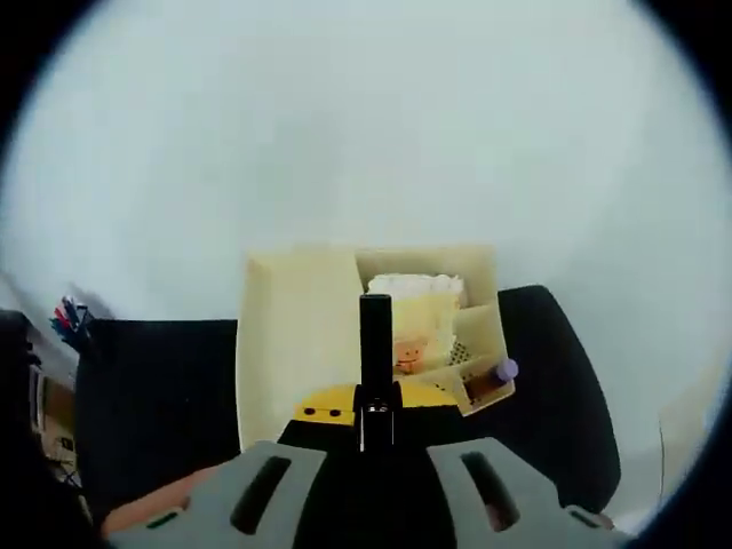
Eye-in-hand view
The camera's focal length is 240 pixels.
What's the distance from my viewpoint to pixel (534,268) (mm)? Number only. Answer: 488
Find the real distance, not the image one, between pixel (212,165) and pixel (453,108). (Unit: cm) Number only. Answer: 37.1
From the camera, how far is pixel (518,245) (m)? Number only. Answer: 0.446
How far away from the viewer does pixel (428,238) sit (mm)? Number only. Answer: 401
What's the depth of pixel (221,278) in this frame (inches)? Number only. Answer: 12.4
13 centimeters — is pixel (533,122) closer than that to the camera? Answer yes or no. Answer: no
